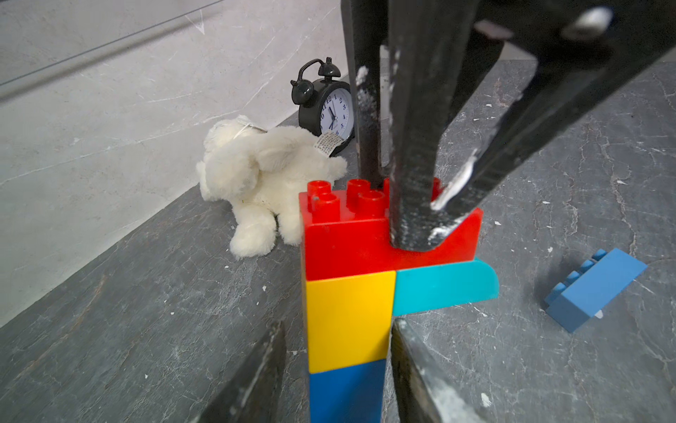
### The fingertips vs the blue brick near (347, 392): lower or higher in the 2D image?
higher

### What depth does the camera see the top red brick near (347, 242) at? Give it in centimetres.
7.2

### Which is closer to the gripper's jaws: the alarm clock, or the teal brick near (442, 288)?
teal brick

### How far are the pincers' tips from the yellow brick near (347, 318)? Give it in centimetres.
2.1

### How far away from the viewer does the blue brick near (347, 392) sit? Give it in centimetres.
9.0

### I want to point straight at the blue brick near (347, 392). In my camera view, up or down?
down

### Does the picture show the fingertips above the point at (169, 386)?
yes

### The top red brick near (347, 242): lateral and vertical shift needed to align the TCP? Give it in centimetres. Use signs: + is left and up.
-0.3, +4.5

